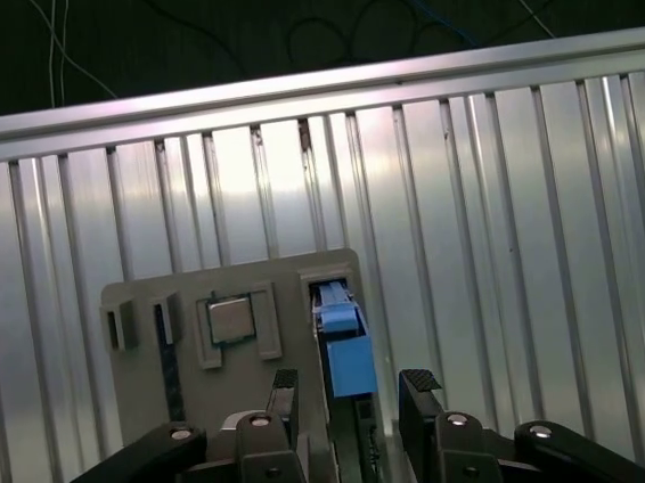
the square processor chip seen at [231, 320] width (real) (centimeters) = 3
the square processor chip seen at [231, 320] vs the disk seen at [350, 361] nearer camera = disk
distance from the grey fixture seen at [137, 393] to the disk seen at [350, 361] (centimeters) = 23
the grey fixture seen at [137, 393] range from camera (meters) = 0.36
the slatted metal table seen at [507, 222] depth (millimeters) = 383
